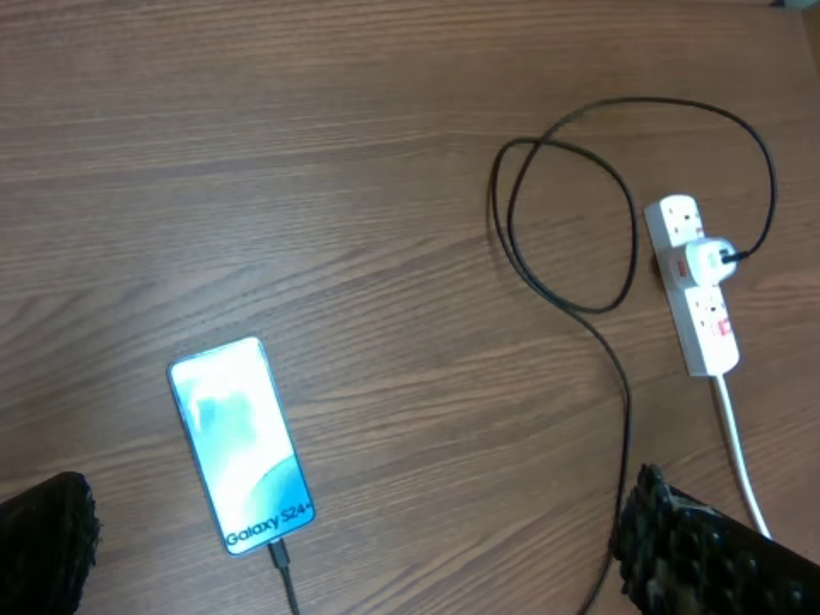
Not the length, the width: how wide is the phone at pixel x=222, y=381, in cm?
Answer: 7.3 centimetres
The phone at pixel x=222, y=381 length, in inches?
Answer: 6.2 inches
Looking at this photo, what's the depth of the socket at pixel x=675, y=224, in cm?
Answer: 62.2 centimetres
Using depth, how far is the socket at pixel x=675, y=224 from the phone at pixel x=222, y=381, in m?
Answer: 0.519 metres
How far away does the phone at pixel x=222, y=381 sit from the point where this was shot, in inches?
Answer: 17.4 inches
